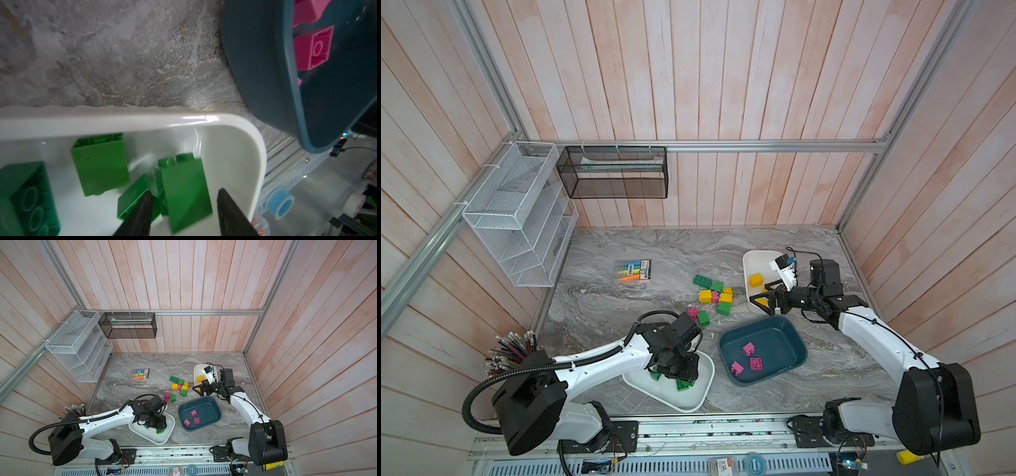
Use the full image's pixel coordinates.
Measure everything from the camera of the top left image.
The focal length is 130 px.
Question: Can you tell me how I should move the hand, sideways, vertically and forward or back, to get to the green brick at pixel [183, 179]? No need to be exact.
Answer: Right 0 mm, up 14 mm, forward 3 mm

